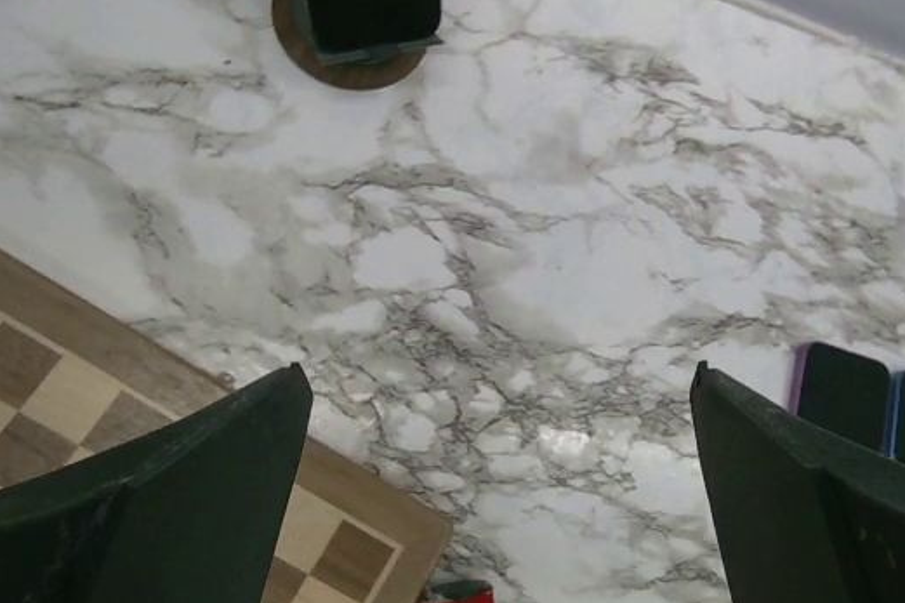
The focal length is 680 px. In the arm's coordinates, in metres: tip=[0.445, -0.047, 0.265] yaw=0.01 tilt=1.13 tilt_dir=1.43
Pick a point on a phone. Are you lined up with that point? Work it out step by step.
Phone: pixel (841, 386)
Spot straight below the gripper: (385, 428)
Gap right in the image ≈ 0.297 m
Gap up in the image ≈ 0.030 m
Image right, in the arm's axes = (cos(yaw), sin(yaw)) = (cos(0.01), sin(0.01)) = (1.000, 0.010)
Image up, in the arm's axes = (-sin(yaw), cos(yaw)) = (-0.010, 1.000)
Move = gap right * image right + gap up * image up = 0.297 * (1.000, 0.010) + 0.030 * (-0.010, 1.000) = (0.297, 0.033) m
New position = tip + move = (0.445, -0.047) + (0.297, 0.033) = (0.742, -0.014) m
Length of the move = sqrt(0.297^2 + 0.033^2) = 0.299 m
Lined up (within 0.02 m)? 0.299 >= 0.02, so no
